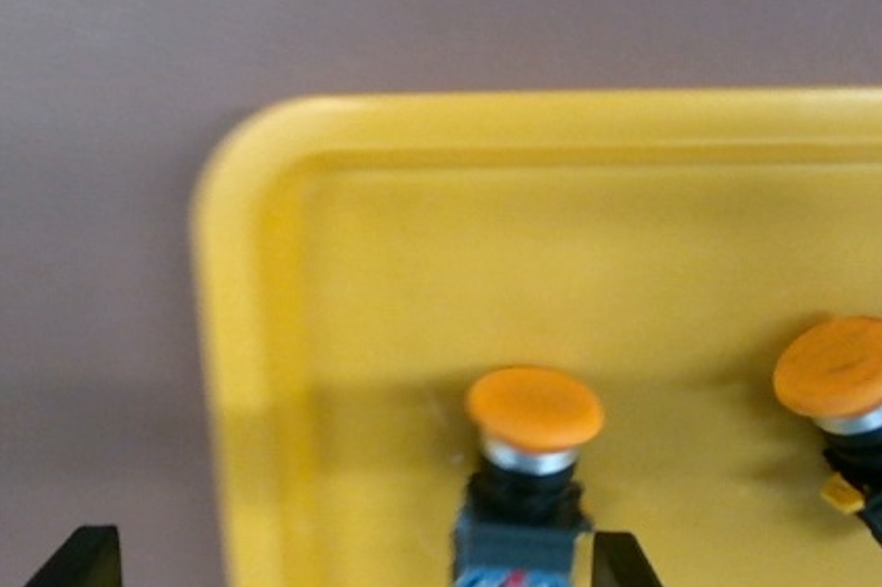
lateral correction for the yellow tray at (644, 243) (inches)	3 right
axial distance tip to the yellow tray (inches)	4
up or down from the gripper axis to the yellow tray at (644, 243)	up
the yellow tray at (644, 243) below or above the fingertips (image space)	above
